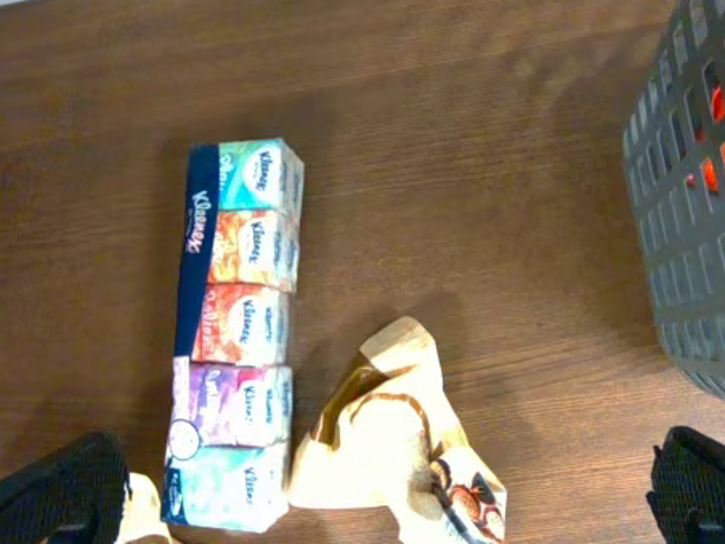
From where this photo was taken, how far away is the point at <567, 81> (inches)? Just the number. 16.3
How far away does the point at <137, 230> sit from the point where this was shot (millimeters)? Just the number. 457
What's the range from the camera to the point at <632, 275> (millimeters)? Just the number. 378
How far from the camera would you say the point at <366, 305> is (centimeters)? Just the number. 41.1
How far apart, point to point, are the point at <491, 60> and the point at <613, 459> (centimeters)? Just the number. 32.8
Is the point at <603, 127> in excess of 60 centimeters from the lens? no
